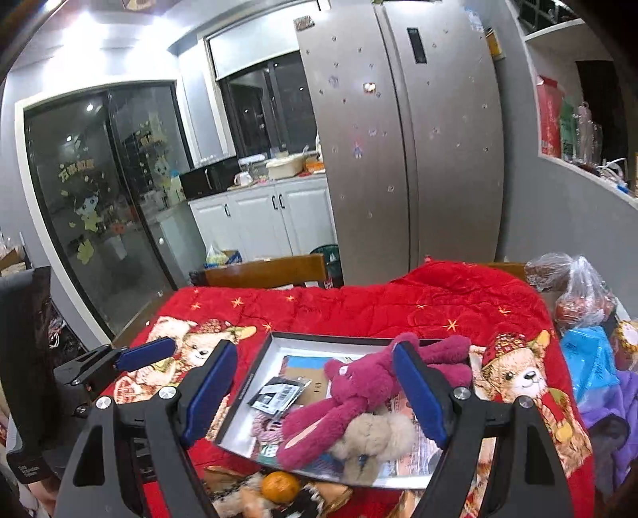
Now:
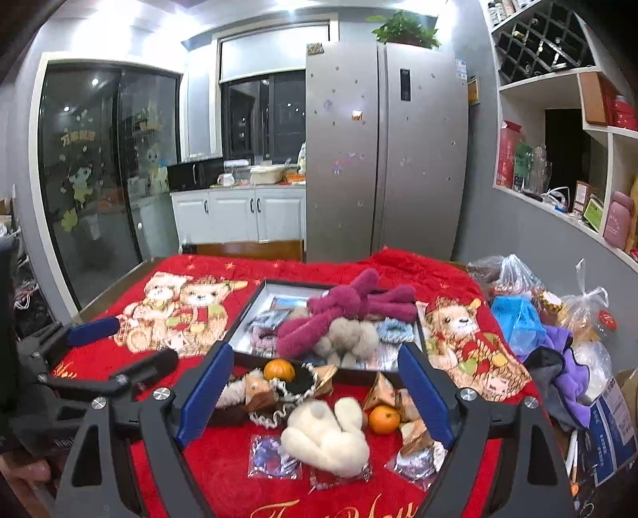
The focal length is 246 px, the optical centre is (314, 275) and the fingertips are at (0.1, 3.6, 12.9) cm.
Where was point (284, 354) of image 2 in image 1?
[287, 464]
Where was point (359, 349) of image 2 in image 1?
[385, 456]
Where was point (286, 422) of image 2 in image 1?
out of view
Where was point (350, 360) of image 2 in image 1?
[374, 466]
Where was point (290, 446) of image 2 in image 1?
out of view
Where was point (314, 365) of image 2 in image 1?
[322, 487]
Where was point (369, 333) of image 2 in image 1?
[402, 431]
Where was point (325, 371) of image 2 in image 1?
[335, 497]
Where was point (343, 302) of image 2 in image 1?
[366, 392]
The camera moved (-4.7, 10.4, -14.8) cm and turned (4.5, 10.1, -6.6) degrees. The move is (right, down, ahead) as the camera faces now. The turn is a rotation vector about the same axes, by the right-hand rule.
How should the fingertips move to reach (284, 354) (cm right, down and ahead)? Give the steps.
Same point in image 1: (287, 464)
Lens distortion: too large to triangulate
Depth: about 32.2 cm
Right of the camera: about -4.1 cm
Down from the camera: about 10.8 cm
Offset = (right, down, depth) - fingertips = (-4.1, 10.8, 32.2) - (0.1, 3.6, 12.9) = (-4.2, 7.2, 19.3) cm
If I closed now, would that point be between the fingertips? no
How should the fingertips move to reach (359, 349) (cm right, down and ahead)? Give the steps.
Same point in image 1: (385, 456)
Lens distortion: too large to triangulate
Depth: about 33.8 cm
Right of the camera: about 6.5 cm
Down from the camera: about 10.7 cm
Offset = (right, down, depth) - fingertips = (6.5, 10.7, 33.8) - (0.1, 3.6, 12.9) = (6.4, 7.1, 20.9) cm
If I closed now, would that point be between the fingertips? no
